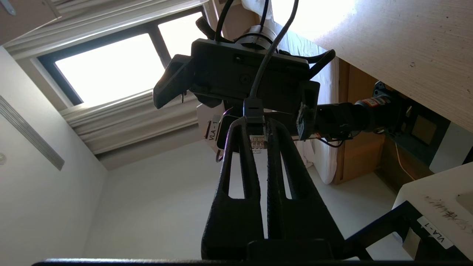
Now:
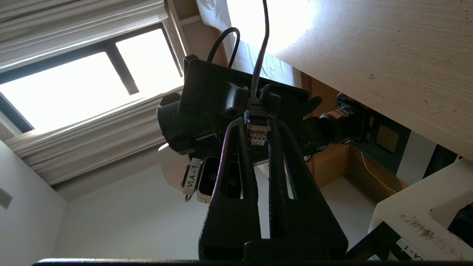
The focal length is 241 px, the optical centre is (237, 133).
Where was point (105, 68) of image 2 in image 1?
[146, 49]
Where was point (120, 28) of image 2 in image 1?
[163, 10]
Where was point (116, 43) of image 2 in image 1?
[159, 25]
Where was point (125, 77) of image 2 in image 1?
[164, 58]
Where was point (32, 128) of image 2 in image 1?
[82, 101]
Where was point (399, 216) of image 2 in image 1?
[423, 197]
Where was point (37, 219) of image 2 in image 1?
[83, 182]
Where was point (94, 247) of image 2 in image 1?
[129, 213]
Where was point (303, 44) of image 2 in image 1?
[344, 30]
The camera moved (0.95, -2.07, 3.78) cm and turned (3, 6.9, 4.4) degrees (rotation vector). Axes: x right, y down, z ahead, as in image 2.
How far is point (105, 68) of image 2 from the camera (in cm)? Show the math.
In image 1: (146, 49)
Lens distortion: small
With the camera's turn undone = (146, 49) rotated by (-3, -6.9, -4.4) degrees = (107, 67)
Disparity in x = 107 − 105 = 2 px, too small to triangulate
Estimated depth ≈ 217.2 cm
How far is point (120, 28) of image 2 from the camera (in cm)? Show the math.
In image 1: (163, 10)
Lens distortion: small
With the camera's turn undone = (163, 10) rotated by (-3, -6.9, -4.4) degrees = (123, 27)
Disparity in x = 123 − 120 = 3 px, too small to triangulate
Estimated depth ≈ 190.5 cm
